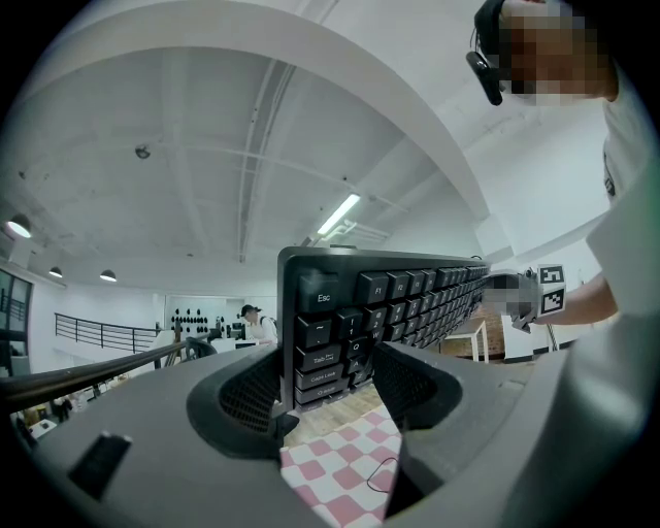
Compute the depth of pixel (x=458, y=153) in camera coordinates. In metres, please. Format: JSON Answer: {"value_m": 0.83}
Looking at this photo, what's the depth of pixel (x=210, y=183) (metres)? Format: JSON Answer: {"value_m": 2.30}
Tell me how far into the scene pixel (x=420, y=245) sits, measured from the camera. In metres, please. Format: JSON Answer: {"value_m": 2.96}
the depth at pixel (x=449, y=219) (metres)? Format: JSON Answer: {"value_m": 2.45}
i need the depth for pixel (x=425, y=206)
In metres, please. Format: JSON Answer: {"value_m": 2.85}
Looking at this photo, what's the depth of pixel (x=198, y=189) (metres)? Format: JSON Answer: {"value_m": 2.34}
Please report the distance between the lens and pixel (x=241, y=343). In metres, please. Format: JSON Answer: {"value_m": 1.81}
